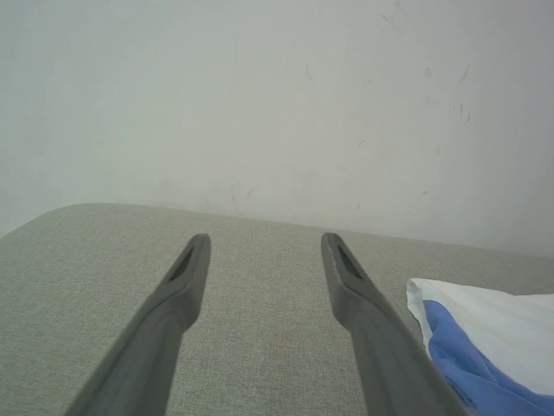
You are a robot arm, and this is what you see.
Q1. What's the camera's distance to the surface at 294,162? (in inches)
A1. 22.0

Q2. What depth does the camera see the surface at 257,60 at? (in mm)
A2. 478

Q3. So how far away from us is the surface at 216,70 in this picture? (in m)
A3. 0.489

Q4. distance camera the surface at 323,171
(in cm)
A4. 56.4

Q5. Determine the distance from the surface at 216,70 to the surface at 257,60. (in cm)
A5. 7.5

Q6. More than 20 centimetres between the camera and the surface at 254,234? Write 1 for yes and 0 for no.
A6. 1

